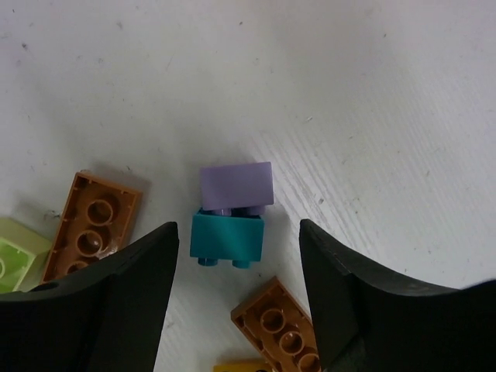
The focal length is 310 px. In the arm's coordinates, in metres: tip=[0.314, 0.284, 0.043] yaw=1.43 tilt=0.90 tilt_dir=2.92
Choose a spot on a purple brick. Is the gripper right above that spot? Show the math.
Purple brick: pixel (235, 184)
Spot straight below the gripper: (238, 227)
Error right in the image ≈ -0.002 m
Error up in the image ≈ 0.020 m
Image right, in the arm's axes = (cos(yaw), sin(yaw)) = (cos(1.43), sin(1.43)) = (0.140, 0.990)
Image up, in the arm's axes = (-sin(yaw), cos(yaw)) = (-0.990, 0.140)
Move = error right × image right + error up × image up = -0.002 × (0.140, 0.990) + 0.020 × (-0.990, 0.140) = (-0.020, 0.001) m
Target = tip + move = (0.314, 0.284) + (-0.020, 0.001) = (0.294, 0.285) m
Distance to move = √((-0.020)² + 0.001²) = 0.02002 m
Lined up (within 0.02 m)? 0.02002 ≥ 0.02, so no
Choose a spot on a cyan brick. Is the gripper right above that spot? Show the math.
Cyan brick: pixel (227, 240)
Spot straight below the gripper: (238, 227)
Error right in the image ≈ -0.006 m
Error up in the image ≈ -0.005 m
Image right, in the arm's axes = (cos(yaw), sin(yaw)) = (cos(1.43), sin(1.43)) = (0.140, 0.990)
Image up, in the arm's axes = (-sin(yaw), cos(yaw)) = (-0.990, 0.140)
Move = error right × image right + error up × image up = -0.006 × (0.140, 0.990) + (-0.005) × (-0.990, 0.140) = (0.004, -0.007) m
Target = tip + move = (0.314, 0.284) + (0.004, -0.007) = (0.318, 0.277) m
Distance to move = √(0.004² + (-0.007)²) = 0.008 m
Lined up (within 0.02 m)? 0.008 < 0.02, so yes
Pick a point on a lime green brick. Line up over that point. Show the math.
Lime green brick: pixel (15, 260)
Spot straight below the gripper: (238, 227)
Error right in the image ≈ -0.103 m
Error up in the image ≈ -0.013 m
Image right, in the arm's axes = (cos(yaw), sin(yaw)) = (cos(1.43), sin(1.43)) = (0.140, 0.990)
Image up, in the arm's axes = (-sin(yaw), cos(yaw)) = (-0.990, 0.140)
Move = error right × image right + error up × image up = -0.103 × (0.140, 0.990) + (-0.013) × (-0.990, 0.140) = (-0.002, -0.104) m
Target = tip + move = (0.314, 0.284) + (-0.002, -0.104) = (0.312, 0.180) m
Distance to move = √((-0.002)² + (-0.104)²) = 0.104 m
Lined up already (within 0.02 m)? 0.104 ≥ 0.02, so no
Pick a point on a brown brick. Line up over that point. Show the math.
Brown brick: pixel (93, 225)
Spot straight below the gripper: (238, 227)
Error right in the image ≈ -0.073 m
Error up in the image ≈ 0.002 m
Image right, in the arm's axes = (cos(yaw), sin(yaw)) = (cos(1.43), sin(1.43)) = (0.140, 0.990)
Image up, in the arm's axes = (-sin(yaw), cos(yaw)) = (-0.990, 0.140)
Move = error right × image right + error up × image up = -0.073 × (0.140, 0.990) + 0.002 × (-0.990, 0.140) = (-0.012, -0.072) m
Target = tip + move = (0.314, 0.284) + (-0.012, -0.072) = (0.302, 0.212) m
Distance to move = √((-0.012)² + (-0.072)²) = 0.073 m
Lined up already (within 0.02 m)? 0.073 ≥ 0.02, so no
